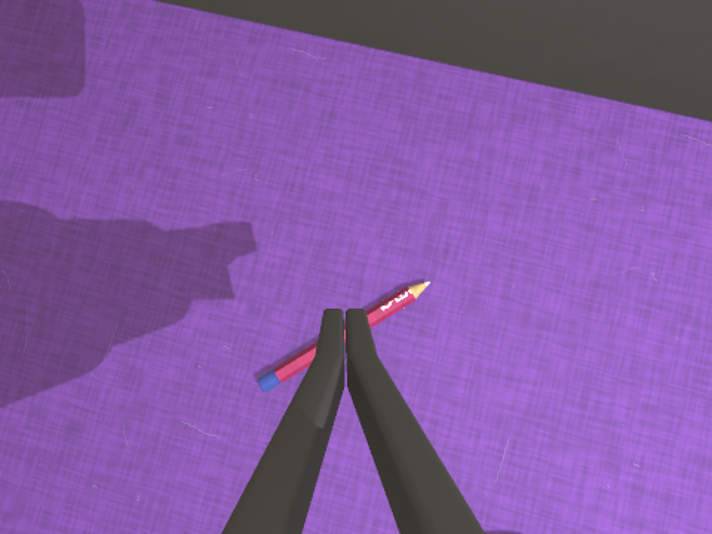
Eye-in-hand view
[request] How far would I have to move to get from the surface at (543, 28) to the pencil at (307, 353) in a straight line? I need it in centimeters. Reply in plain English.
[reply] 39.9 cm
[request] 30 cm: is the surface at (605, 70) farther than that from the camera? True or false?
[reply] True.
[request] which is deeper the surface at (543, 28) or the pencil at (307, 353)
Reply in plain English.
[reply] That would be the surface at (543, 28).
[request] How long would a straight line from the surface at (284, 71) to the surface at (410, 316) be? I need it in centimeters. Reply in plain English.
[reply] About 17.6 cm.
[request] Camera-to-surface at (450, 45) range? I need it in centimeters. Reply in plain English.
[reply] 50.5 cm from the camera.
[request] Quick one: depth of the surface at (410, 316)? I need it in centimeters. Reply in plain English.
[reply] Its depth is about 27.0 cm.
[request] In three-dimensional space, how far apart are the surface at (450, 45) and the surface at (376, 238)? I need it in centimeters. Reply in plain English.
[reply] About 33.7 cm.
